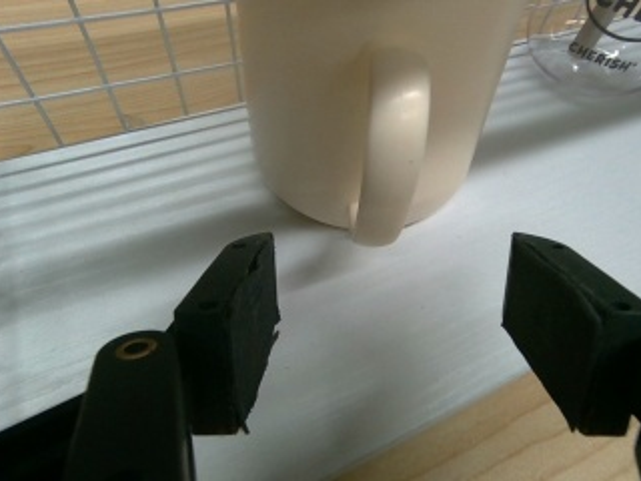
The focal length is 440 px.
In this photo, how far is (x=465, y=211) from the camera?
0.542ft

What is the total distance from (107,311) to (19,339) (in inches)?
0.98

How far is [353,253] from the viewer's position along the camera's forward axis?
15.3 cm

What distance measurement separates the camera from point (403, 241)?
0.514ft

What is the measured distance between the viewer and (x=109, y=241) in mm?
154

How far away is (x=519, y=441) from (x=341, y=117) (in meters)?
0.114

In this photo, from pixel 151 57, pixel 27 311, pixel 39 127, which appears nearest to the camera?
pixel 27 311

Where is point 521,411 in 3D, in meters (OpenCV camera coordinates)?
(0.066, 0.056, 0.138)

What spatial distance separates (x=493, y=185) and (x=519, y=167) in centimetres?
1.8

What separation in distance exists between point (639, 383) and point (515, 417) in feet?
0.264

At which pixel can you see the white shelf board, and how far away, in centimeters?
(543, 201), 17.0 centimeters

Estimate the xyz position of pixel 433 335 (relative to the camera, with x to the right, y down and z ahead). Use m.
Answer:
(0.036, 0.030, 0.137)

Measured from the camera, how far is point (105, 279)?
14.5 cm

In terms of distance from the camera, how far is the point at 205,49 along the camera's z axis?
25.1cm

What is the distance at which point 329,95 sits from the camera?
0.361ft

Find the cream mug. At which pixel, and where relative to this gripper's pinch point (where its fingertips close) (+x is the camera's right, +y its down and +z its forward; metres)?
(375, 99), offset (-0.006, -0.035, -0.024)

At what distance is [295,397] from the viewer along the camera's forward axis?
4.94 inches

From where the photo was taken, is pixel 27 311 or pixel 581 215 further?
pixel 581 215

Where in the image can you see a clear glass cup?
(625, 39)
